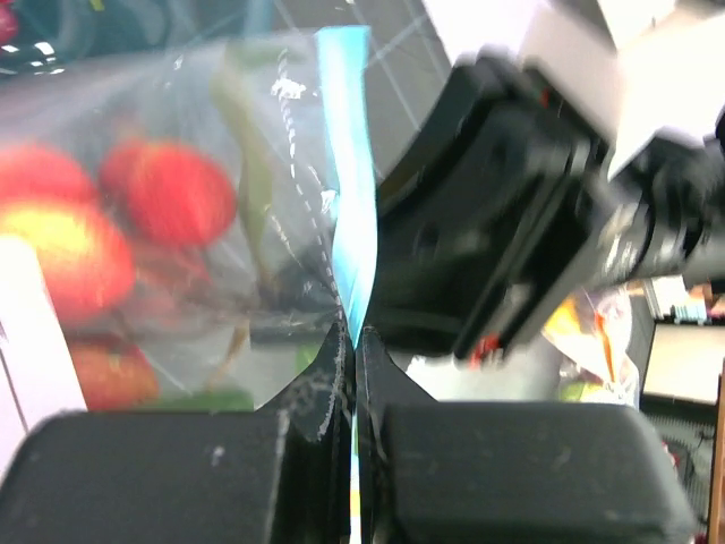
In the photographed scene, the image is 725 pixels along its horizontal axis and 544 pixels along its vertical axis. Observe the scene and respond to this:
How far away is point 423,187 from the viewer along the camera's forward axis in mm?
147

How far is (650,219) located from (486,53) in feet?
0.26

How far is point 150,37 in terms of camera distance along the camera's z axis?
34.5 cm

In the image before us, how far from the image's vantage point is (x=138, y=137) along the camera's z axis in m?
0.19

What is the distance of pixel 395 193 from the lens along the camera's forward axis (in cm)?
15.3

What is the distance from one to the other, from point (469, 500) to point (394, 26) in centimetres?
62.0

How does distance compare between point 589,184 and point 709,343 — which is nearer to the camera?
point 589,184

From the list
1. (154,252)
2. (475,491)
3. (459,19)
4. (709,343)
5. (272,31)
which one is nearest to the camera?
(475,491)

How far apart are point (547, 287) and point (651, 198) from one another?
5.2 cm

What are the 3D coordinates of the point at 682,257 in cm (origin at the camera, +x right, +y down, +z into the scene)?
(11.7, -0.6, 16.1)

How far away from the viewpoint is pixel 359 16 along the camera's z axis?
1.678ft

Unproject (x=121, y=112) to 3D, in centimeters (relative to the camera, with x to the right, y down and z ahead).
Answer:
(-10.5, -7.0, 19.2)

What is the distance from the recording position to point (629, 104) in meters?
0.11

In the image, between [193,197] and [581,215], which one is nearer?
[581,215]

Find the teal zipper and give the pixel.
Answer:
(349, 227)

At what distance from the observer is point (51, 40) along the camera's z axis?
0.30 m

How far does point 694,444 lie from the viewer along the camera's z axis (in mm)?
2295

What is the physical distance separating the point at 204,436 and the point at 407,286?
12.6cm
